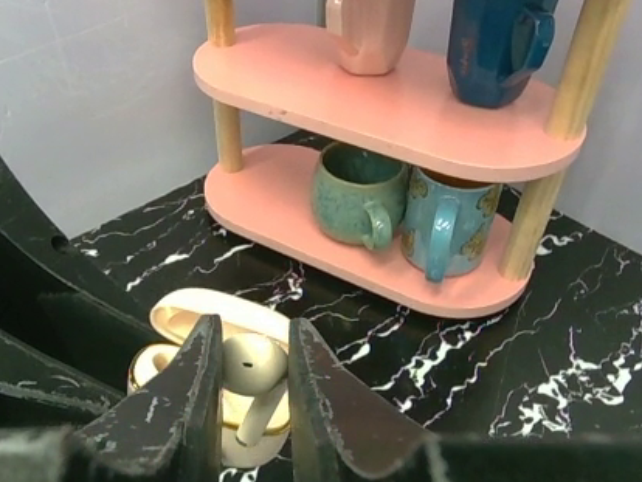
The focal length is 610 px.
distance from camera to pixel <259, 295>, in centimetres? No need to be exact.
About 65 cm.
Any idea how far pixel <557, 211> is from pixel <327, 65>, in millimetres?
About 350 mm.
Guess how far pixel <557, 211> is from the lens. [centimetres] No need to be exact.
About 78 cm.
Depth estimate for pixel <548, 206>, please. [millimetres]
About 577 mm.
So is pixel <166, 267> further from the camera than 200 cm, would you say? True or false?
False.
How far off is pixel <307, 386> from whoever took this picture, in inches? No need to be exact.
About 4 in.
